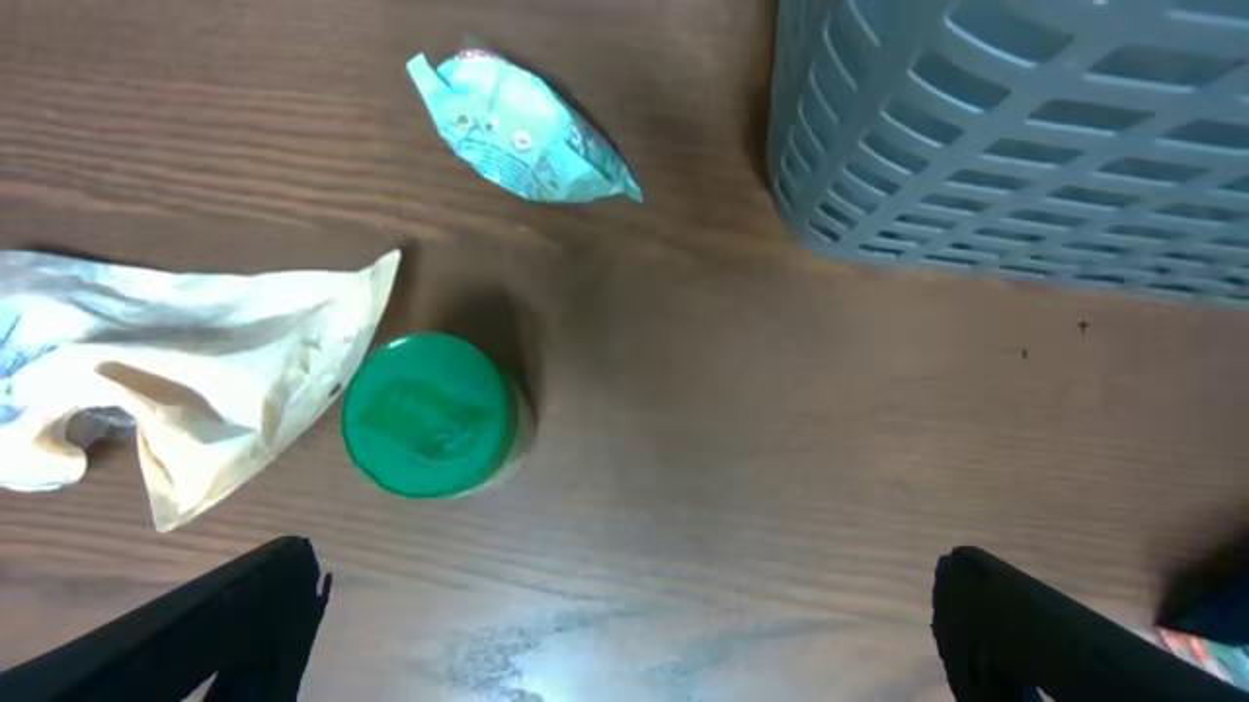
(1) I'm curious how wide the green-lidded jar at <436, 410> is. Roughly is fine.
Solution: Best guess: 0.07 m.
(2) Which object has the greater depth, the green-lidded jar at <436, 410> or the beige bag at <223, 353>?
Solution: My answer is the beige bag.
